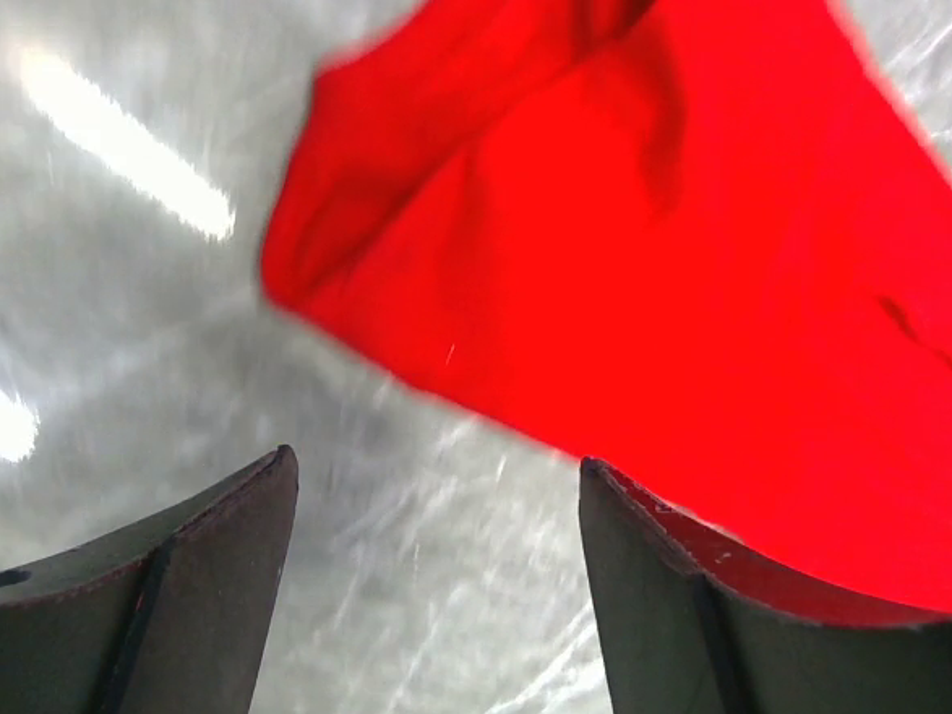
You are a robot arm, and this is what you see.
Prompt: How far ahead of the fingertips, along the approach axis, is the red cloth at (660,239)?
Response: 5.9 in

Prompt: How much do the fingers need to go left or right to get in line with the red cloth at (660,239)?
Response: right 3.6 in

